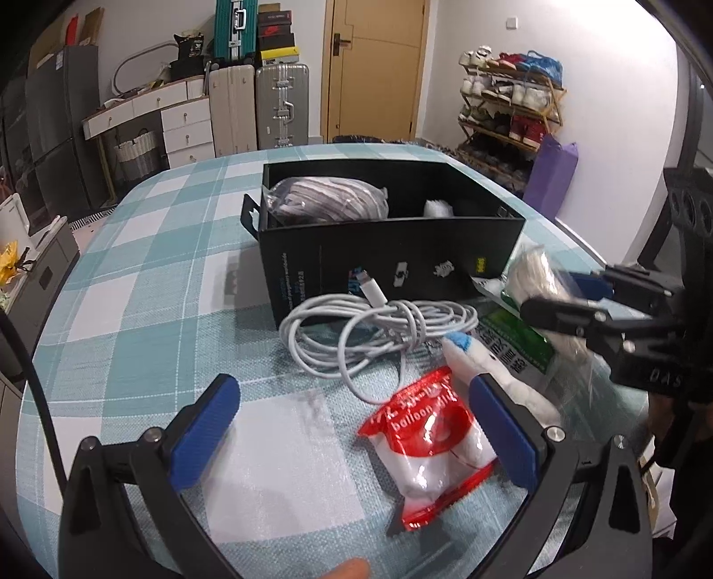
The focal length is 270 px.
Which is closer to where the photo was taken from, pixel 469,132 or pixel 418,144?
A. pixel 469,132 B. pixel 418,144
A
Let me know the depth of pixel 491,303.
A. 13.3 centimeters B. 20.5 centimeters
B
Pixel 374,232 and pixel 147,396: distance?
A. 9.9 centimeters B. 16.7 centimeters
B
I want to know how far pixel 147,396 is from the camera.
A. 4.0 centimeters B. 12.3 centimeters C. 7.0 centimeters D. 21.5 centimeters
B
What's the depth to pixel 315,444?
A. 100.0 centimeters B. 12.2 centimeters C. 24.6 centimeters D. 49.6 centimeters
B
